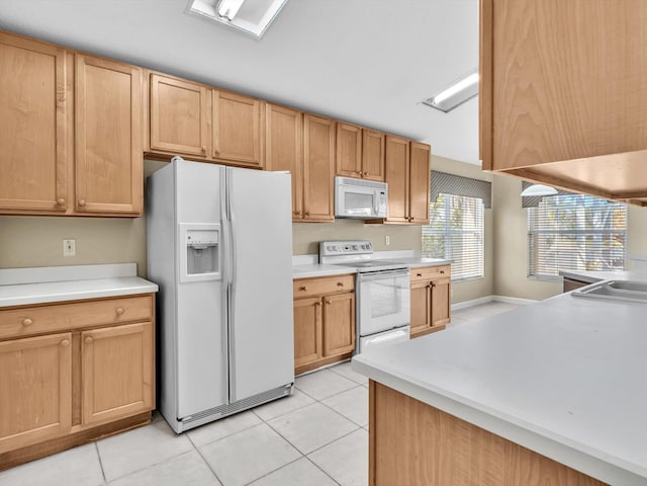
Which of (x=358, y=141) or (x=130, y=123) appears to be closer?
(x=130, y=123)

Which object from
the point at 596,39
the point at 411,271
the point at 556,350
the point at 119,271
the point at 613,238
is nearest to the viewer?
the point at 596,39

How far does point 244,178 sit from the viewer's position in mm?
2406

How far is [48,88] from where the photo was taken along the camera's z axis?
2.13 metres

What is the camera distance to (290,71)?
275cm

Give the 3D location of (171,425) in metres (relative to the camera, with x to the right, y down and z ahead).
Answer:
(-0.97, 1.17, 2.26)

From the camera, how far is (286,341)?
2623 mm

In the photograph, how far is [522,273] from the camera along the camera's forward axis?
585cm

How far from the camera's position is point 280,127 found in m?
3.13

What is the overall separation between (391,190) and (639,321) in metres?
2.98

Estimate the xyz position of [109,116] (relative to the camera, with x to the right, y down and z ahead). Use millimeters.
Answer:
(-1410, -830, 2330)

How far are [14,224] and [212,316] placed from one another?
1426mm

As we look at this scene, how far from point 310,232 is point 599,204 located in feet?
14.2

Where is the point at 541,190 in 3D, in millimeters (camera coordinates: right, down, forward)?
(2822, -674, 4578)

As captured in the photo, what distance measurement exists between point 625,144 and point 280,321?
2.29 m

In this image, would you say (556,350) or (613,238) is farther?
(613,238)

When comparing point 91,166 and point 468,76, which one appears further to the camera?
point 468,76

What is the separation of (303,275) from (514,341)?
6.65ft

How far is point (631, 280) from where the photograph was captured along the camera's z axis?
2.15m

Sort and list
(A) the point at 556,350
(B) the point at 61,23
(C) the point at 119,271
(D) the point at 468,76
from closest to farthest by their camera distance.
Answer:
(A) the point at 556,350, (B) the point at 61,23, (C) the point at 119,271, (D) the point at 468,76

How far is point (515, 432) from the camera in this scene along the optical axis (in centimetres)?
60

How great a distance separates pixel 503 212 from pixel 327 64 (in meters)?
4.61

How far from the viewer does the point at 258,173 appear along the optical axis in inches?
97.6
